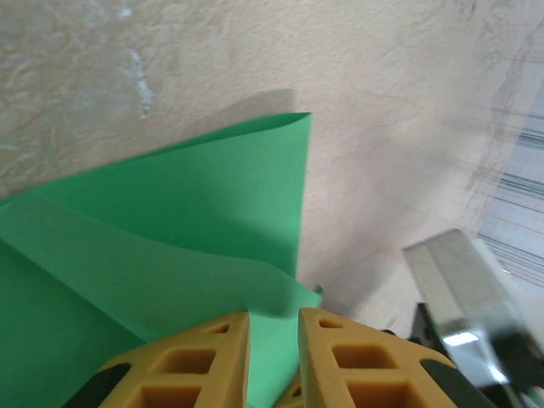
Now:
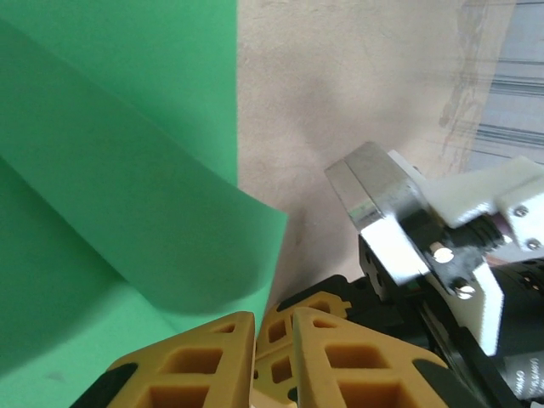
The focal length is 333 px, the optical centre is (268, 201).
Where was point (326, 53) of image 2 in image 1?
[378, 173]
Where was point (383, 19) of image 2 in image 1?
[428, 128]
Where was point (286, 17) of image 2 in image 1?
[351, 160]
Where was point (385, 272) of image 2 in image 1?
hidden
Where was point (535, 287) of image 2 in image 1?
out of view
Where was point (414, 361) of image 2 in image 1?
on the gripper
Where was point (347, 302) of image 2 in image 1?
hidden
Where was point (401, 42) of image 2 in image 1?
[440, 139]
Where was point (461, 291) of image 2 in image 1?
out of view
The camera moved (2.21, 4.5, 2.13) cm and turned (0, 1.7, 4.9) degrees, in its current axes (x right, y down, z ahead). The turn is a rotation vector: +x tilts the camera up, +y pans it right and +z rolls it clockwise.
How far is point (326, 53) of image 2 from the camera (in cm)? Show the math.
Same point in image 1: (378, 173)
Lens distortion: small
With the camera's turn undone = (378, 173) rotated by (0, -1.7, -4.9) degrees = (364, 164)
Shift in y = 164 - 53 = 111 px
Pixels from centre = 164 - 201 = -37 px
Depth = (focal length × move down - pixels from centre × move ahead) / shift = (333 × 4.5 - (-37) × 2.13) / 111 = (1498.5 - (-78.81)) / 111 = 1577.31 / 111 = 14.2 cm
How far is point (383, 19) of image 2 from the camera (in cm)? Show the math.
Same point in image 1: (428, 128)
Lens distortion: small
With the camera's turn undone = (428, 128) rotated by (0, -1.7, -4.9) degrees = (409, 116)
Shift in y = 116 - 19 = 97 px
Pixels from centre = 116 - 201 = -85 px
Depth = (focal length × move down - pixels from centre × move ahead) / shift = (333 × 4.5 - (-85) × 2.13) / 97 = (1498.5 - (-181.05)) / 97 = 1679.55 / 97 = 17.3 cm
